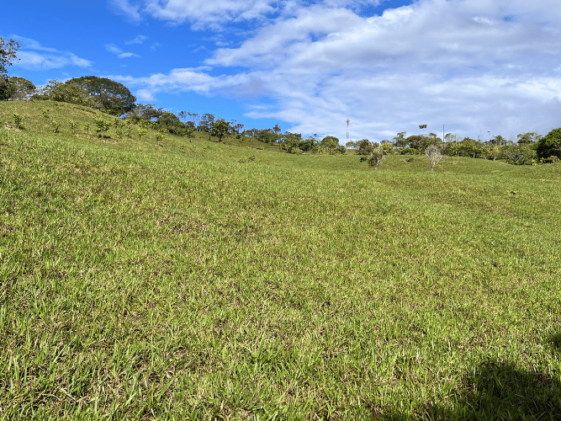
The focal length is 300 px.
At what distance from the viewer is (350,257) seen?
787 centimetres

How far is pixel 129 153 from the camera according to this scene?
17612 mm

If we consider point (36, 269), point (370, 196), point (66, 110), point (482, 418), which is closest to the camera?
point (482, 418)

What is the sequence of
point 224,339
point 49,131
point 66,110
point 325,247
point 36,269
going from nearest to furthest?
point 224,339 → point 36,269 → point 325,247 → point 49,131 → point 66,110

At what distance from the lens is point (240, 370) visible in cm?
357

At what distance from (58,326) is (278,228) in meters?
6.38

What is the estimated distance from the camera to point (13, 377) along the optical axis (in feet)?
10.3

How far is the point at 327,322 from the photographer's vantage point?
468cm

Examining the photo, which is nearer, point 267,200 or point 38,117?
point 267,200

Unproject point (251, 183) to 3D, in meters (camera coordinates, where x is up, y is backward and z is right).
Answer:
(1.35, -14.86, -1.39)

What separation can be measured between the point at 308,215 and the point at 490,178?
26.6m

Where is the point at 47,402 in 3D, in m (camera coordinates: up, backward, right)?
(-1.87, -2.96, -2.26)

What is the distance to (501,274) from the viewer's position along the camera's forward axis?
7.54m

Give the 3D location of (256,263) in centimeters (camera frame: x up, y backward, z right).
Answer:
(-122, -685, -55)

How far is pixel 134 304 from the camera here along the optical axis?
15.6 ft

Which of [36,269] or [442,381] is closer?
[442,381]

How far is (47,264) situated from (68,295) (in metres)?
1.14

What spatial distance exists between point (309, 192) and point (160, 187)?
23.5 feet

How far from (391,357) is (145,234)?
6302mm

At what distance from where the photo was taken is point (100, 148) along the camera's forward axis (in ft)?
57.7

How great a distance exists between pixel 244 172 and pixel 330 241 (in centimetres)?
1001

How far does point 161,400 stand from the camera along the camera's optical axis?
125 inches
